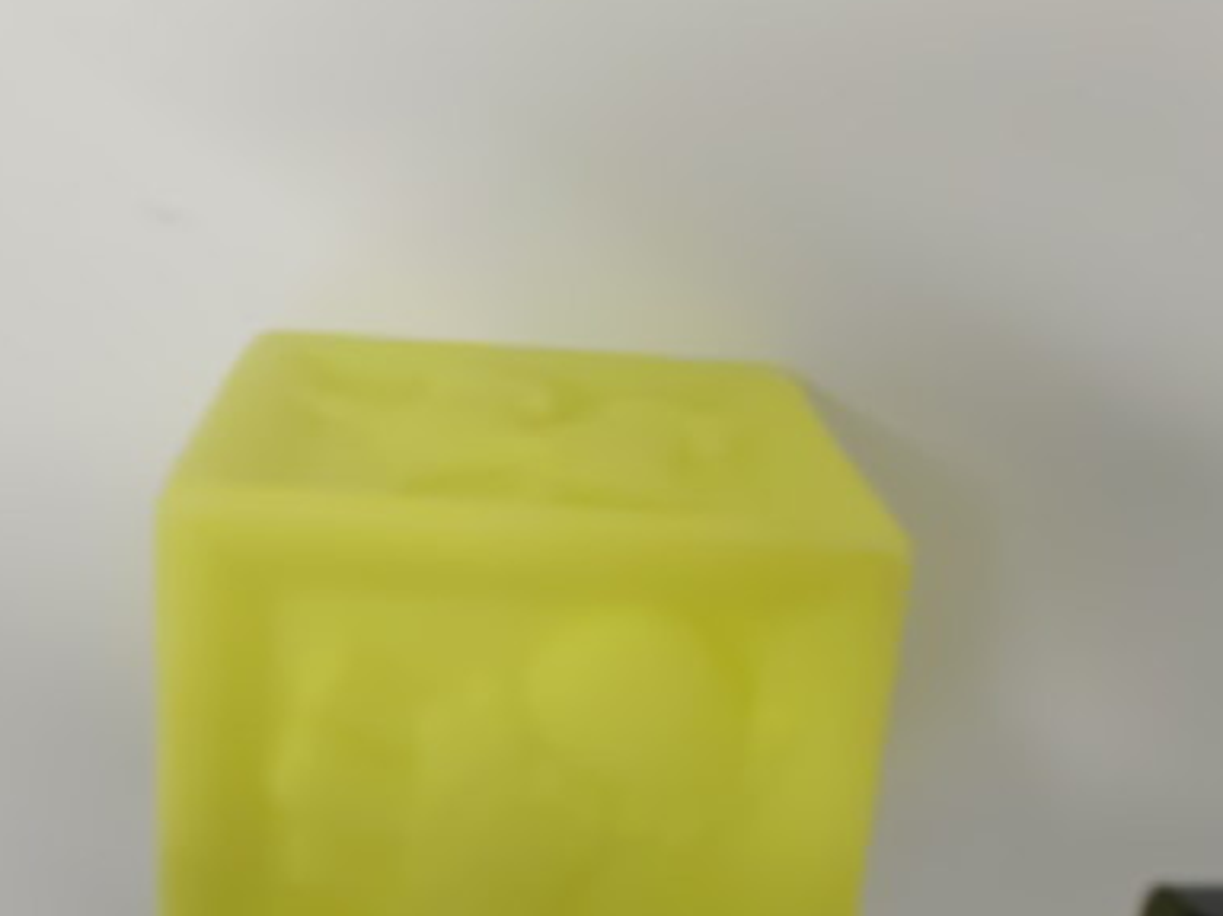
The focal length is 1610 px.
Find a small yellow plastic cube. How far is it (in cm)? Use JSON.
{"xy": [528, 630], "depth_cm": 11.9}
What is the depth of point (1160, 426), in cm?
16.6
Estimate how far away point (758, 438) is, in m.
0.14
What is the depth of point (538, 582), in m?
0.12
